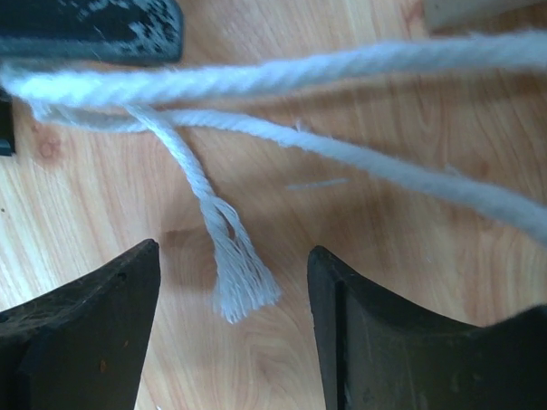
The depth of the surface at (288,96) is 13.8 centimeters.
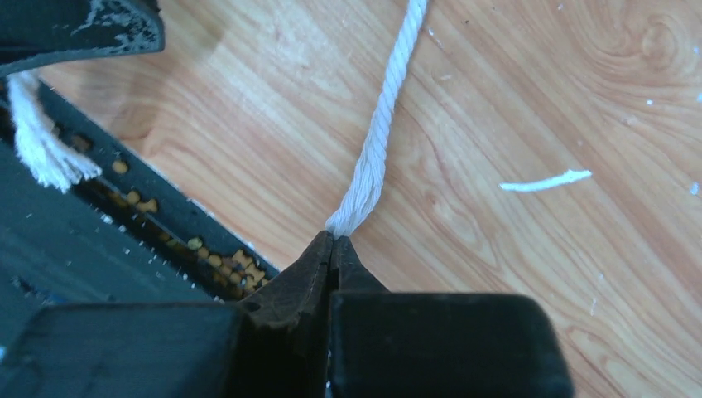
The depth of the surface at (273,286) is 8.9 centimeters.
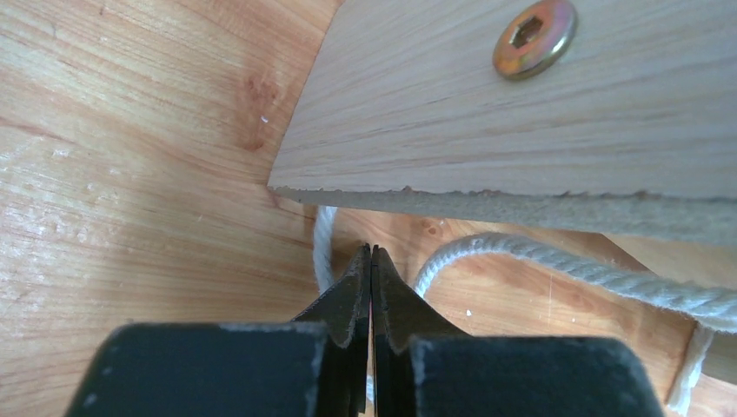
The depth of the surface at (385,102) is 8.1 centimeters.
